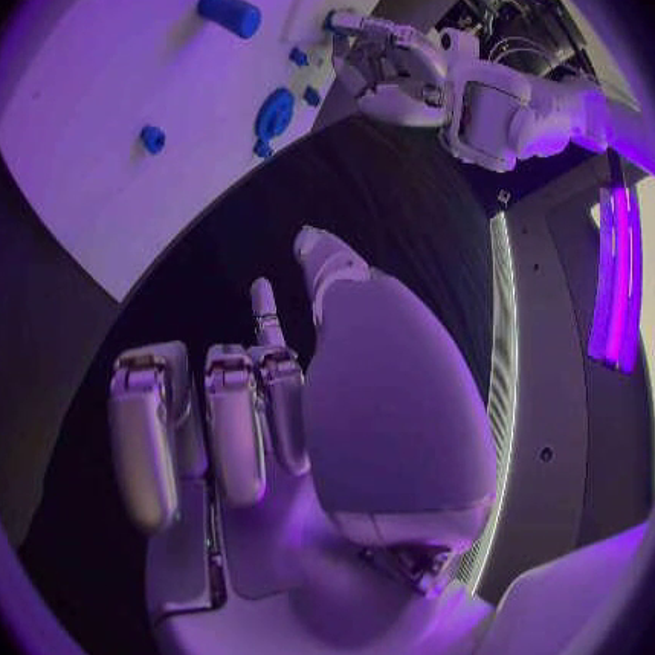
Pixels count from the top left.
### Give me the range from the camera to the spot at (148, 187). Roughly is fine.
around 11 centimeters

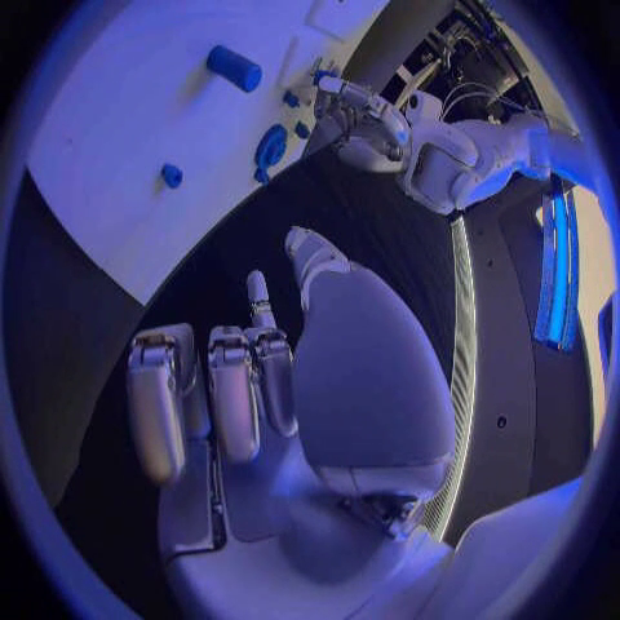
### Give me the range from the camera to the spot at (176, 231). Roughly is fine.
around 16 centimeters

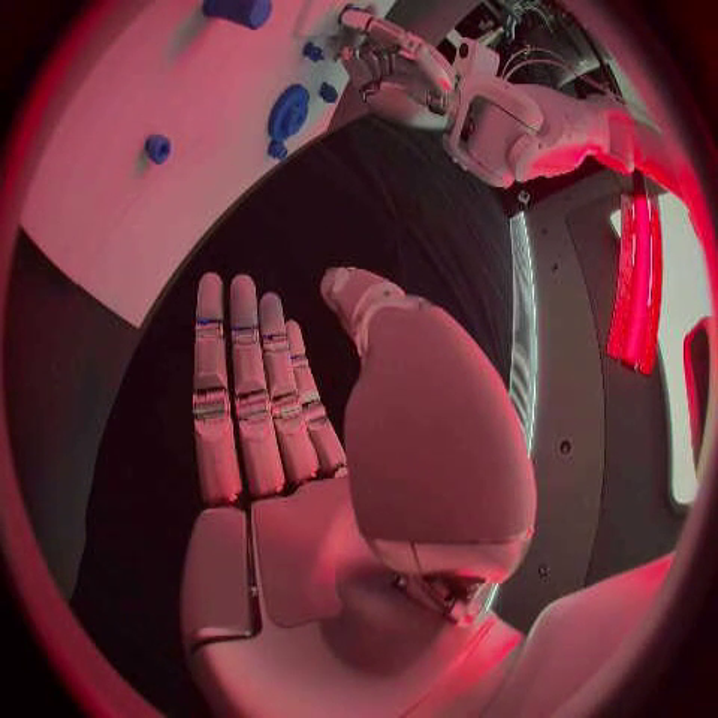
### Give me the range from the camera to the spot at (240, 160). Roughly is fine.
around 16 centimeters

